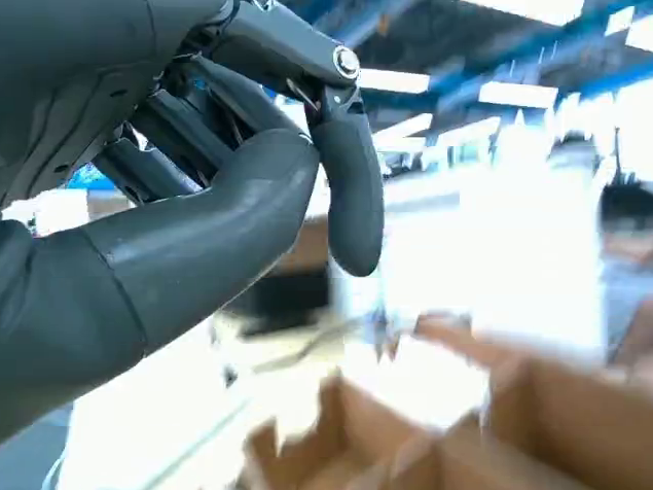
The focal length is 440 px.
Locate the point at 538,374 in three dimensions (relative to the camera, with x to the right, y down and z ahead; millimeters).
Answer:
(99, 60, 204)

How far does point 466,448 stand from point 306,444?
0.10m

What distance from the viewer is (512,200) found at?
458mm

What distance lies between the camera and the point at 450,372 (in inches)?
8.97

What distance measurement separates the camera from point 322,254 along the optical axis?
3.377 ft

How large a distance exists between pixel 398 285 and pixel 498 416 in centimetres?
60.0

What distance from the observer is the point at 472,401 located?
0.623ft

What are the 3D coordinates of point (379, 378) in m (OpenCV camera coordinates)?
(0.029, 0.073, 0.241)

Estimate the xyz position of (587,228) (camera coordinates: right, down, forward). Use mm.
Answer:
(291, -19, 488)

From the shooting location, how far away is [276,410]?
456 mm

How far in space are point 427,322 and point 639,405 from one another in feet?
0.39

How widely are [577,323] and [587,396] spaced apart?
327 mm

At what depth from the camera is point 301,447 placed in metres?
0.24

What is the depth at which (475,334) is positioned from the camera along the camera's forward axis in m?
0.24

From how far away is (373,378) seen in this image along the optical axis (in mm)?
243

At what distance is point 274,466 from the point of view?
0.23m

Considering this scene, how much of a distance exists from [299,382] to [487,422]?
1.237ft
